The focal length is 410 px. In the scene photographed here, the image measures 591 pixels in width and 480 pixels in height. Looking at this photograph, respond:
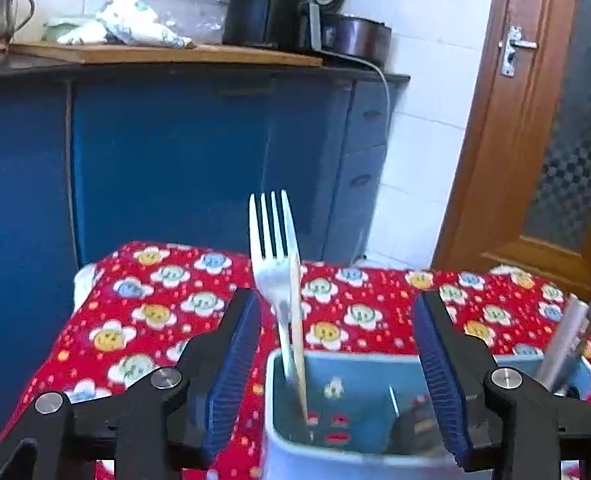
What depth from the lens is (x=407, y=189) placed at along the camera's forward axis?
1557mm

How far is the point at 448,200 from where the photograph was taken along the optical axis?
1.474 m

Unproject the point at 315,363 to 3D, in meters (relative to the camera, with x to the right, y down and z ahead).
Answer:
(0.009, 0.062, 0.201)

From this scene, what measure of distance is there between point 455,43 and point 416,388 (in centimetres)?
140.6

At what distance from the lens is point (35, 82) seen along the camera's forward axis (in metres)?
0.421

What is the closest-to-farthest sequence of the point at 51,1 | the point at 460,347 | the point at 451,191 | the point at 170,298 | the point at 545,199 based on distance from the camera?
1. the point at 460,347
2. the point at 170,298
3. the point at 51,1
4. the point at 545,199
5. the point at 451,191

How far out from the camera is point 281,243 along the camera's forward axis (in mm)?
213

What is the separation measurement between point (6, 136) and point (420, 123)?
1.358m

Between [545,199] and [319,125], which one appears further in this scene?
[545,199]

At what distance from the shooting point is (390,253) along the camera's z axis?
66.31 inches

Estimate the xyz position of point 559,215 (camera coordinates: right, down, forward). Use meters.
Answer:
(0.930, -0.065, 1.242)

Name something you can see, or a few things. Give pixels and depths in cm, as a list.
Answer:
- wooden door (584, 70): 102.7 cm
- red flowered tablecloth (151, 337): 33.6 cm
- metal fork (274, 250): 21.3 cm
- pale blue utensil holder (344, 470): 15.0 cm

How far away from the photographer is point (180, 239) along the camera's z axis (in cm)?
77.4

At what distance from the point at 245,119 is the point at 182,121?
169 mm

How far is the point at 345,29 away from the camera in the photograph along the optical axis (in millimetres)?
1226

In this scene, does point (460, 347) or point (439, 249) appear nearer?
point (460, 347)

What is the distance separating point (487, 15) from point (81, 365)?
58.75 inches

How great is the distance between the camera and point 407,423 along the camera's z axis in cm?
15.8
